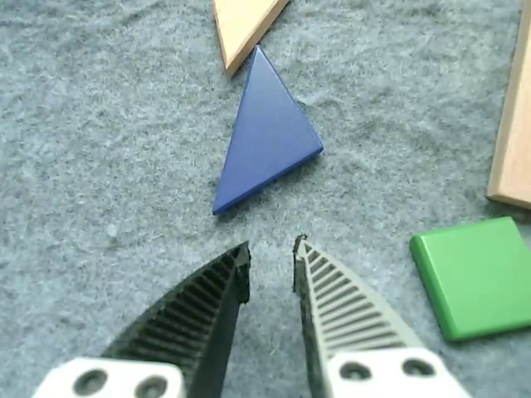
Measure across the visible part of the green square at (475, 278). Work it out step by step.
Real span ≈ 3.6 cm
Edge pixels: (465, 224), (487, 334)
Span in pixels = √((487 − 465)² + (334 − 224)²) = 112 px
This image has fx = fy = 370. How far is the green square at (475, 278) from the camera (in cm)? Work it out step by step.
Depth = focal length × real span ÷ span in pixels = 370 × 3.6 ÷ 112 = 11.9 cm
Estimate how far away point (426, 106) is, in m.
0.14
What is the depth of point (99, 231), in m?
0.14
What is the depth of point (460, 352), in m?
0.13
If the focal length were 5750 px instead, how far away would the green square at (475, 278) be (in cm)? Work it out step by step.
Depth = focal length × real span ÷ span in pixels = 5750 × 3.6 ÷ 112 = 184.8 cm
